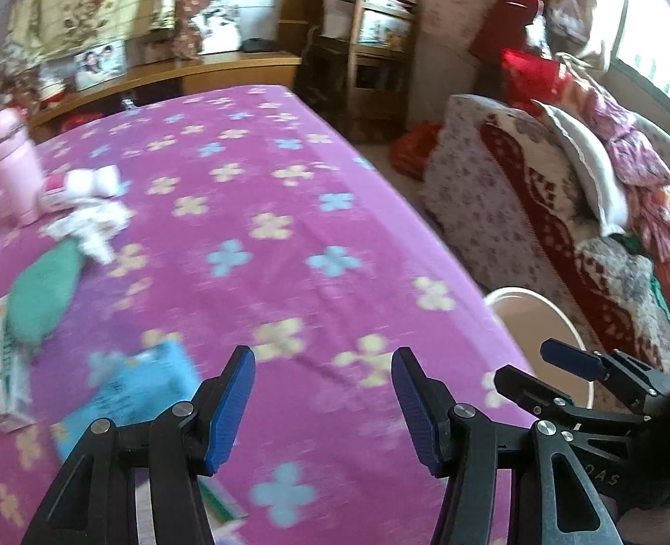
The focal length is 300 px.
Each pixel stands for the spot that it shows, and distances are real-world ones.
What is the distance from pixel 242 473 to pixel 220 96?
2.206 feet

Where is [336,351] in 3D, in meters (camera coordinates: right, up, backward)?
(0.001, -0.058, -0.212)

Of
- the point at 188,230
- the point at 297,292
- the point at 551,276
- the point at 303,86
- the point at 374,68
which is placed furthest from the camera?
the point at 303,86

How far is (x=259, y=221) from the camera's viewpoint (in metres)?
0.287

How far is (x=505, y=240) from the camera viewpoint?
73.7 centimetres

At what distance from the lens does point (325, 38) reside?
1.138 m

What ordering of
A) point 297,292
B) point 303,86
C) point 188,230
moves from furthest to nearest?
point 303,86 → point 188,230 → point 297,292

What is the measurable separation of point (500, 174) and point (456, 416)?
806 millimetres

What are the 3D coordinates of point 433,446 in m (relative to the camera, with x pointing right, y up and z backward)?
(0.027, -0.046, -0.066)

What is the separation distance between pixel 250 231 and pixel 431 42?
1.543 meters

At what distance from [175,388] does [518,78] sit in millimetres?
1166

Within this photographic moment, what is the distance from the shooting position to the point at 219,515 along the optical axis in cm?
10.7

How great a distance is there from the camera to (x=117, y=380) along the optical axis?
0.474 feet

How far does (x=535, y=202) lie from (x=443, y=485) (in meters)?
0.698

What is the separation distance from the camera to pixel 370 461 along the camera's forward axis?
0.536 feet

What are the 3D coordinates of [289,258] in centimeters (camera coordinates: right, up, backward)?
(-4.0, 1.3, -26.2)

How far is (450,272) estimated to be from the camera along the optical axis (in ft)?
0.936

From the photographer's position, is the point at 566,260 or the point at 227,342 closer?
the point at 227,342

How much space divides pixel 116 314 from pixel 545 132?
3.228ft

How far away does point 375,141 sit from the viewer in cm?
141.7

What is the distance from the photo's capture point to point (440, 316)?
248mm

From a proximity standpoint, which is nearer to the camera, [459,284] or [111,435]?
[111,435]

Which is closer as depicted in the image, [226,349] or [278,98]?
[226,349]
